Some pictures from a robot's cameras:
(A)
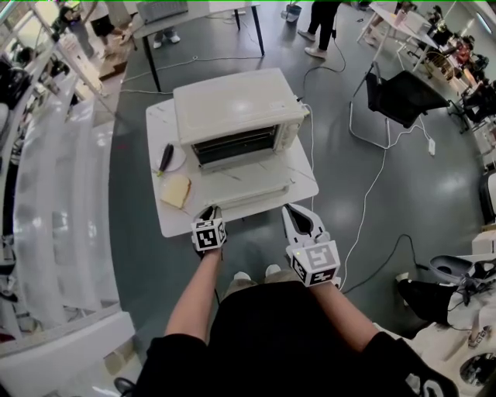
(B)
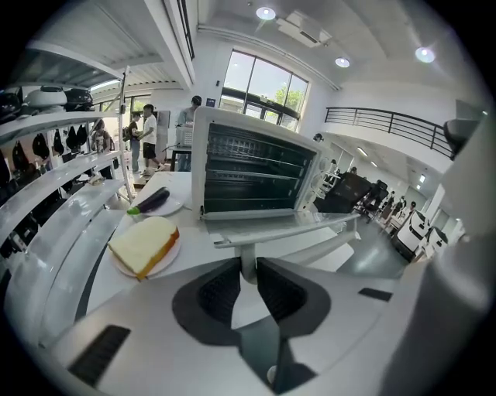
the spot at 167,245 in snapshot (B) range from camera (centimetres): 19.5
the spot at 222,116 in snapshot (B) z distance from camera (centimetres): 18.3
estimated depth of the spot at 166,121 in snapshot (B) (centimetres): 287.4
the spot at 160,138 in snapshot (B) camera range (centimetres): 307.0
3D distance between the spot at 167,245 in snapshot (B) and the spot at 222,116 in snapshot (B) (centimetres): 26.9
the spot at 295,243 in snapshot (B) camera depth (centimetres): 31.7
